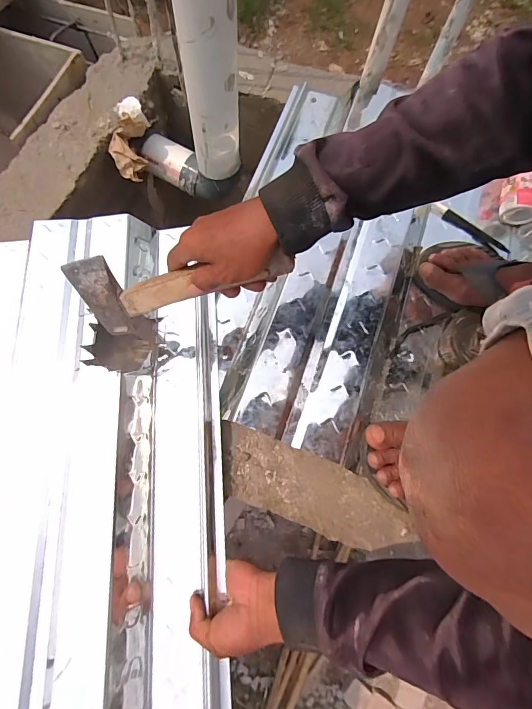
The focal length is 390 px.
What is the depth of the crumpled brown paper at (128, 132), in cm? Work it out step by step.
Opposite edges: (132, 96), (126, 179)
Real span ~ 15.3 cm
Apparent span = sqrt((132 - 126)**2 + (179 - 96)**2) = 83 px
Distance from the camera = focal length * real span / apparent span = 390 * 15.3 / 83 = 71.9 cm
